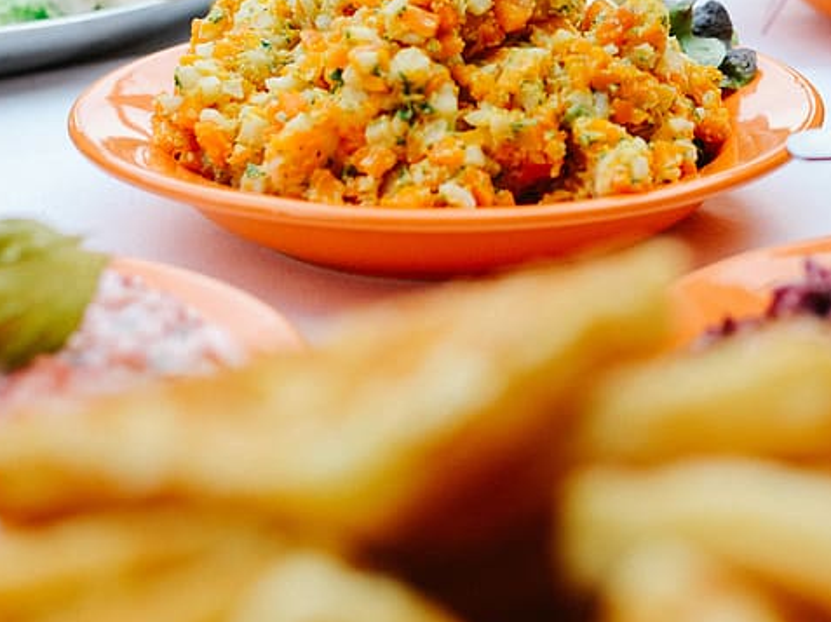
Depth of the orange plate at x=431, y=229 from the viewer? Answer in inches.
Approx. 27.1 inches
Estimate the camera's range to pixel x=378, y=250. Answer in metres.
Approx. 0.703 metres
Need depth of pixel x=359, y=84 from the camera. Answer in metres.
Approx. 0.717 metres
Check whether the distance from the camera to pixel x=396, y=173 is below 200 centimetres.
Yes
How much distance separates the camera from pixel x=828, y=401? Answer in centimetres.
Approx. 50.5 centimetres
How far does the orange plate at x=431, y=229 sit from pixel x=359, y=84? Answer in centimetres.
Approx. 5.2 centimetres
